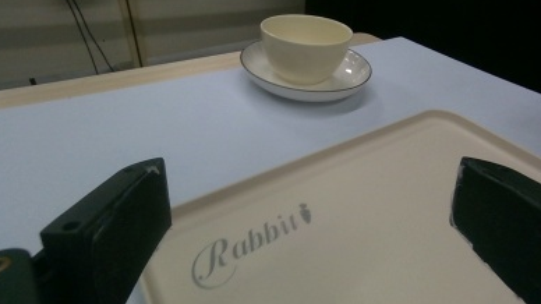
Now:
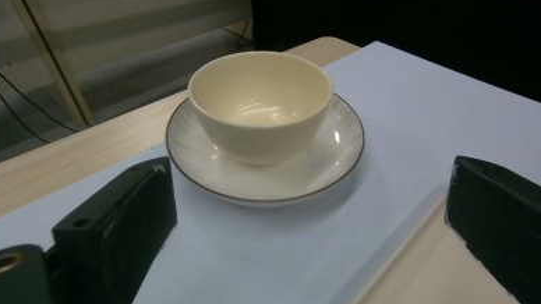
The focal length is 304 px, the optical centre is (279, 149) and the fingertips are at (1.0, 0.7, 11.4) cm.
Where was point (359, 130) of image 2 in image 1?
[367, 69]
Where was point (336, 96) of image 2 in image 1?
[353, 52]
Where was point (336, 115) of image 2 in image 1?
[352, 61]
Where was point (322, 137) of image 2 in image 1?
[340, 75]
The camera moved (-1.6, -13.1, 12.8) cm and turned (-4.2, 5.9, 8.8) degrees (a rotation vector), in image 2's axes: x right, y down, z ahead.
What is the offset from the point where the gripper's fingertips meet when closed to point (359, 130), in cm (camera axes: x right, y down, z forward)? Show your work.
Match in image 1: (367, 69)
Lens distortion: small
Without the rotation = (367, 69) rotated by (4.2, -5.9, -8.8) degrees = (321, 37)
Parallax in y = 37 - 130 = -93 px
Pixels from centre = 37 - 149 = -112 px
Depth = (focal length * move down - pixels from centre * move ahead) / parallax = (304 * (-13.1) - (-112) * 12.8) / (-93) = (-3982.4 - (-1433.6)) / (-93) = -2548.8 / (-93) = 27.4 cm
Right of the camera = (x - centre x) * depth / focal length = (359 - 279) * 27.4 / 304 = 7.2 cm
Down from the camera = (y - centre y) * depth / focal length = (130 - 149) * 27.4 / 304 = -1.7 cm
Offset = (right, down, depth) - fingertips = (7.2, -1.7, 27.4) - (1.0, 0.7, 11.4) = (6.2, -2.4, 16.0) cm
Would the fingertips close on that exact spot? no
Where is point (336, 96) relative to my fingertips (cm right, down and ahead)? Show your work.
Match in image 1: (353, 52)
Lens distortion: small
Without the rotation = (353, 52) rotated by (4.2, -5.9, -8.8) degrees = (305, 21)
Parallax in y = 21 - 96 = -75 px
Pixels from centre = 21 - 149 = -128 px
Depth = (focal length * move down - pixels from centre * move ahead) / parallax = (304 * (-13.1) - (-128) * 12.8) / (-75) = (-3982.4 - (-1638.4)) / (-75) = -2344 / (-75) = 31.3 cm
Right of the camera = (x - centre x) * depth / focal length = (336 - 279) * 31.3 / 304 = 5.9 cm
Down from the camera = (y - centre y) * depth / focal length = (96 - 149) * 31.3 / 304 = -5.5 cm
Offset = (right, down, depth) - fingertips = (5.9, -5.5, 31.3) - (1.0, 0.7, 11.4) = (4.9, -6.2, 19.9) cm
Would the fingertips close on that exact spot? no
